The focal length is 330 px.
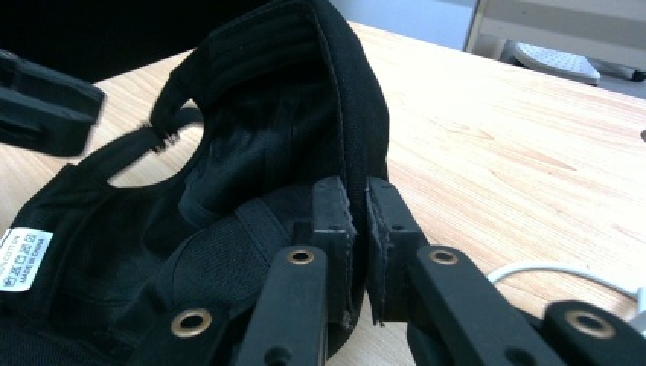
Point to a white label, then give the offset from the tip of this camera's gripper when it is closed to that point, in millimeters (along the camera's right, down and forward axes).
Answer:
[23,260], offset (-149, 30, 42)

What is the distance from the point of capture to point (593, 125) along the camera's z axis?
1.098 feet

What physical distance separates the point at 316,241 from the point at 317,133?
0.330ft

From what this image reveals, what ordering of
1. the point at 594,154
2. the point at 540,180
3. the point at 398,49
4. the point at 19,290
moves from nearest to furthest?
the point at 19,290, the point at 540,180, the point at 594,154, the point at 398,49

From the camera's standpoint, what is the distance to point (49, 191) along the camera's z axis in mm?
175

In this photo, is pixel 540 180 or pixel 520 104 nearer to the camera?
pixel 540 180

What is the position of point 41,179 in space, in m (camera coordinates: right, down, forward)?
(-0.236, -0.003, 0.276)

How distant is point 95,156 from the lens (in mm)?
194

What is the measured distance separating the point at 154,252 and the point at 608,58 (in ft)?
4.716

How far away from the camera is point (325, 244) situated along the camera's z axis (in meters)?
0.077

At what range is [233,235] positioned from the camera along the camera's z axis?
0.129 metres

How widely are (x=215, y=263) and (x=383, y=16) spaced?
1.532 metres

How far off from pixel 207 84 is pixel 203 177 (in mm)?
55

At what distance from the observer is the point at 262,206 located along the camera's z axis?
0.140m

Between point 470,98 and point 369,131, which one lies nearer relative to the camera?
point 369,131

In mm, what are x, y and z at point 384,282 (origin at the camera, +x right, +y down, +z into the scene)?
(15, 24, 79)

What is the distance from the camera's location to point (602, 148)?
307 mm

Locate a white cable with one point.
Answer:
(549, 267)

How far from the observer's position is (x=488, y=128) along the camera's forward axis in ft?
1.083
